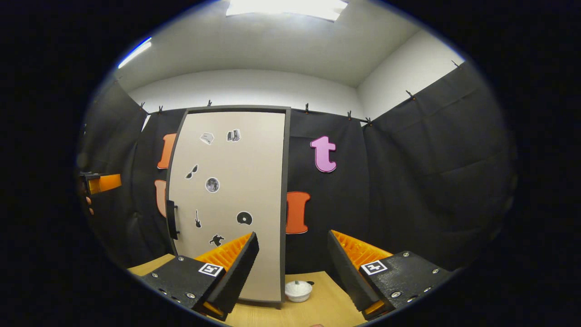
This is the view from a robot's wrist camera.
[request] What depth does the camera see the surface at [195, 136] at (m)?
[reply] 0.40 metres
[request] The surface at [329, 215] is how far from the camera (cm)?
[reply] 85 centimetres
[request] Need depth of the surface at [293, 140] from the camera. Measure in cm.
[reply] 91 centimetres
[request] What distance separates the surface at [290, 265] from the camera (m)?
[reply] 0.72 metres
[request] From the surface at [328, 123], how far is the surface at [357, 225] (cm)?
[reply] 87 centimetres
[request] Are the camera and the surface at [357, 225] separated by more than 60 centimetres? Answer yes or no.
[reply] Yes
